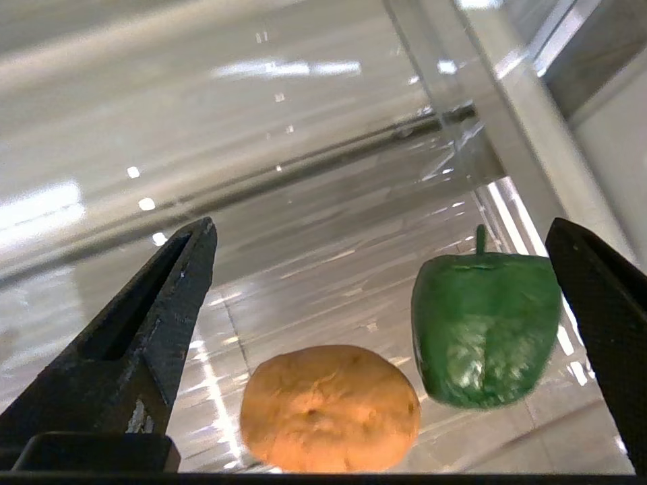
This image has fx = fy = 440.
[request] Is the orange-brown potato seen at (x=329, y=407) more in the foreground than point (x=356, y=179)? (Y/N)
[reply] Y
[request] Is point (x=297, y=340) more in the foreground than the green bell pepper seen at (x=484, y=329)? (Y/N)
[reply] N
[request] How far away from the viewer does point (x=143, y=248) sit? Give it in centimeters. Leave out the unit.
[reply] 33.7
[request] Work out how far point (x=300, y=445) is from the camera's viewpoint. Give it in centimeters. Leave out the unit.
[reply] 19.9
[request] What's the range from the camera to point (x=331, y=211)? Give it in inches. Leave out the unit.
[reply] 13.5
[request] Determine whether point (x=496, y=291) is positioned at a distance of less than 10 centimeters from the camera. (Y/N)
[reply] N
